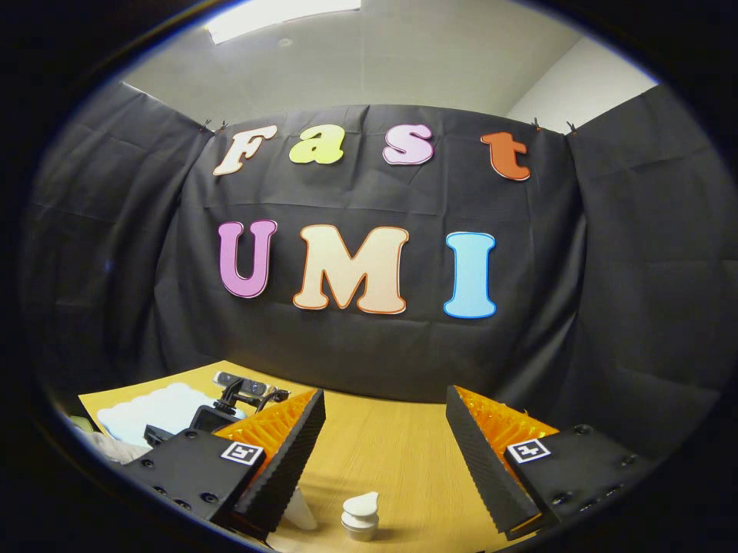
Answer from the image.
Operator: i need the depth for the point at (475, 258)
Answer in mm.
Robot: 731 mm from the camera.
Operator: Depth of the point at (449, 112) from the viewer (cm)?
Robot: 83.0 cm, roughly.
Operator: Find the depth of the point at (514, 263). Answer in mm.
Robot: Looks like 697 mm.
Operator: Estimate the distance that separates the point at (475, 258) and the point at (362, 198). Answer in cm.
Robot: They're about 45.1 cm apart.
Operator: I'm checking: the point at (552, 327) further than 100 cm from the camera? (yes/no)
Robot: No.
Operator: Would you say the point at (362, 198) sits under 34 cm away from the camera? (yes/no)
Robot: No.
